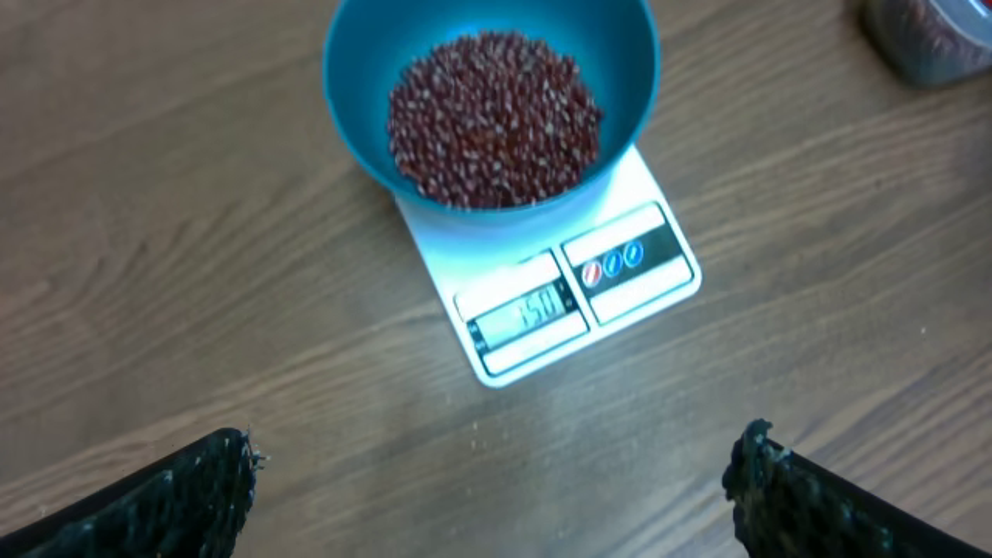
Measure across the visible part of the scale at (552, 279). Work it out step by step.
Physical size ≈ 15.3 cm
Edges: (441, 298), (661, 192)
Size in pixels = sqrt((661 - 441)^2 + (298 - 192)^2) = 244 px
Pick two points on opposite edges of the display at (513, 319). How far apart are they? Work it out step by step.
Physical size ≈ 5.3 cm
Edges: (482, 335), (559, 297)
Size in pixels = sqrt((559 - 482)^2 + (335 - 297)^2) = 86 px
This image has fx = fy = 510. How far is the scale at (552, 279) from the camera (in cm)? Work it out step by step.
Depth = focal length * physical size / size in pixels = 510 * 15.3 / 244 = 32.0 cm
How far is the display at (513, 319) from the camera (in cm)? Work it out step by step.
Depth = focal length * physical size / size in pixels = 510 * 5.3 / 86 = 31.4 cm
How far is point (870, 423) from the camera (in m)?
0.303
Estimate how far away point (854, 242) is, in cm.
32.6
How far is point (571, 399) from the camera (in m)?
0.313
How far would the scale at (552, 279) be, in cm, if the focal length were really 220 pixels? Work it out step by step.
Depth = focal length * physical size / size in pixels = 220 * 15.3 / 244 = 13.8 cm
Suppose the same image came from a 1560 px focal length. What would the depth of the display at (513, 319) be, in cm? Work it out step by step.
Depth = focal length * physical size / size in pixels = 1560 * 5.3 / 86 = 96.1 cm
